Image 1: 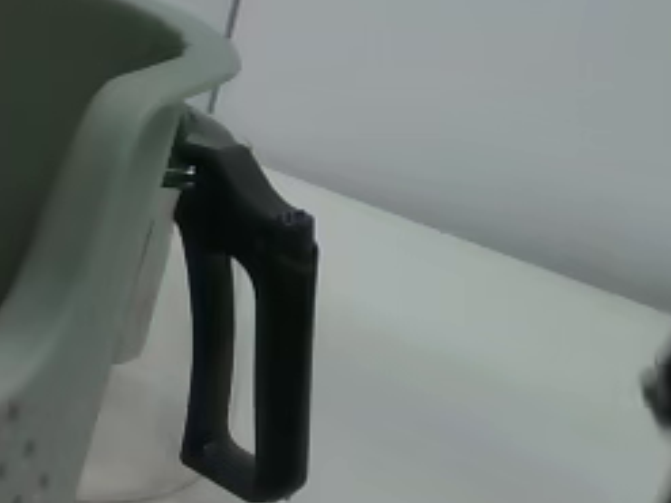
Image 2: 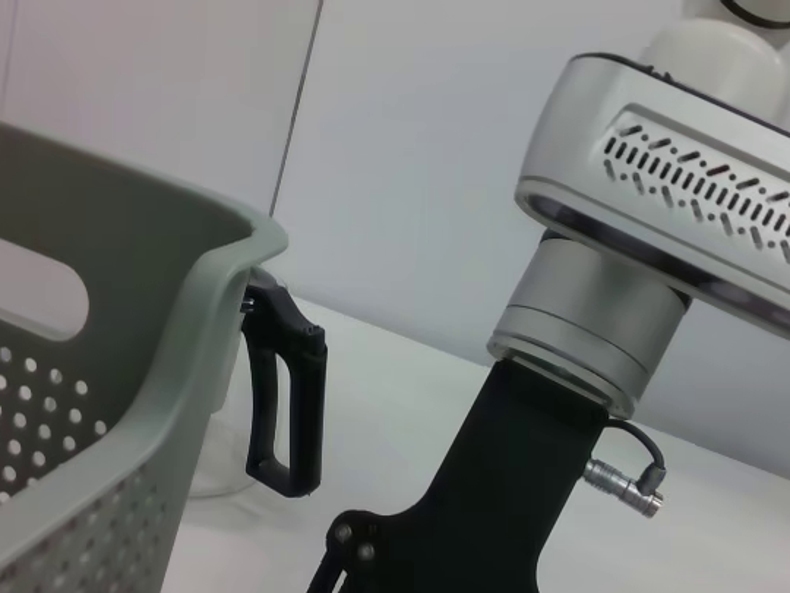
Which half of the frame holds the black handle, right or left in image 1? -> Left.
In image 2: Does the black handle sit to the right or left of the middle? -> Left.
